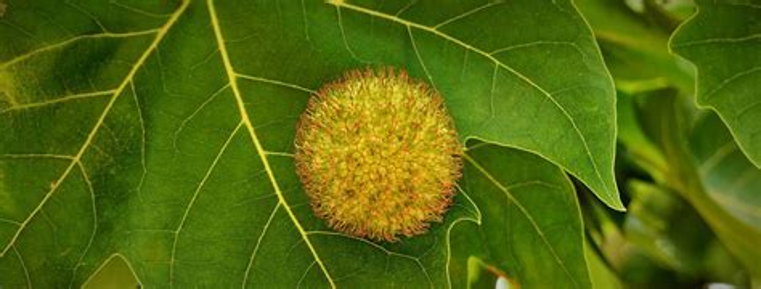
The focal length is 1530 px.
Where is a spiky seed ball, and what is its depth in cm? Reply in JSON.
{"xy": [378, 154], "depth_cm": 25.2}
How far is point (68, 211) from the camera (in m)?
0.271
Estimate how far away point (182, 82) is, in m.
0.274
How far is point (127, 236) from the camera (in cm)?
27.3
